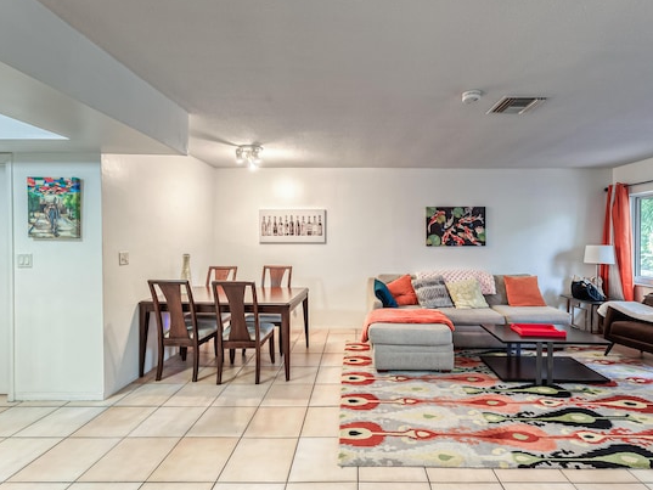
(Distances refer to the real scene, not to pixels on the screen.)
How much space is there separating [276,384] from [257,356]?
304 mm

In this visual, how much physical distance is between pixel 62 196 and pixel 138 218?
638mm

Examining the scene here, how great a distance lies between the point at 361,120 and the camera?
3294mm

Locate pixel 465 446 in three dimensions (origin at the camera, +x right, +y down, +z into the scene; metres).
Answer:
(0.87, 1.26, 2.40)

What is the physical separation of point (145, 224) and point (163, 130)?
1296 millimetres

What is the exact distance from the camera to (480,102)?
280 centimetres

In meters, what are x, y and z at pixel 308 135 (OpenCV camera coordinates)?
(-0.17, -1.07, 3.80)

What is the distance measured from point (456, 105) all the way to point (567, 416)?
2428 mm

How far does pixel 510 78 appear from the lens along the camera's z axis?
236 cm

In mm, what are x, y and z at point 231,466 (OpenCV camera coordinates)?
(-541, 1273, 2270)

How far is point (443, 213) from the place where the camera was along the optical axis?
5.47m

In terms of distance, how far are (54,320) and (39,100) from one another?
1957 millimetres

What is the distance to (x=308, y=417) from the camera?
285 cm

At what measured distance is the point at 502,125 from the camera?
3385mm

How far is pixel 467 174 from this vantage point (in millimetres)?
5492

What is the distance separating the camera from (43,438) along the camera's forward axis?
8.69 ft

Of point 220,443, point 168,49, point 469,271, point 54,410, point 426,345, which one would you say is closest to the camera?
point 168,49

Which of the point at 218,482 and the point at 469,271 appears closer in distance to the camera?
the point at 218,482

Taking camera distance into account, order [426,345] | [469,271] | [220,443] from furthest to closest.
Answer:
[469,271] → [426,345] → [220,443]

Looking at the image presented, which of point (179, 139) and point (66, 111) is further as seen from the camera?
point (179, 139)

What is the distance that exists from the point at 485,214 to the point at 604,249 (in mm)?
1552

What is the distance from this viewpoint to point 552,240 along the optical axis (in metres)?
5.43

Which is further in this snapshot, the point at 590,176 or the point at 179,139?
the point at 590,176
